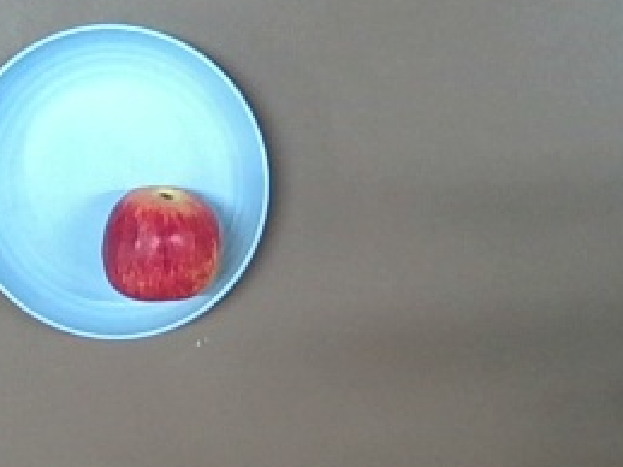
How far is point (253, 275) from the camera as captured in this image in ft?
2.023

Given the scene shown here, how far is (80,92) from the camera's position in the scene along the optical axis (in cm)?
58.9

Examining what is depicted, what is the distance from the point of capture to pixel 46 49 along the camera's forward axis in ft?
1.880

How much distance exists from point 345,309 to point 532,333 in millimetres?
125

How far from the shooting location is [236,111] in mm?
587

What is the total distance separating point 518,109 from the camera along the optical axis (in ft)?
2.003

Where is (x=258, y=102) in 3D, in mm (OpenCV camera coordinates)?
(-35, -83, 601)

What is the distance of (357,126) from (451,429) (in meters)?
0.214

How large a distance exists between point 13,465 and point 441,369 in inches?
11.92

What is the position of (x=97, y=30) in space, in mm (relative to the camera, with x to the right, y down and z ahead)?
(-132, -124, 567)

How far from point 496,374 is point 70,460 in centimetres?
29.7

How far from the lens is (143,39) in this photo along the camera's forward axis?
0.577 metres

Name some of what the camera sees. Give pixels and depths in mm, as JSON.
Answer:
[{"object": "red apple", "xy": [162, 244], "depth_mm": 546}, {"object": "light blue plate", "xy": [49, 150], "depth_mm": 594}]

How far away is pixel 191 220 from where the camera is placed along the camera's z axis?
554 mm

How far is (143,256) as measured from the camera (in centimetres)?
54.6
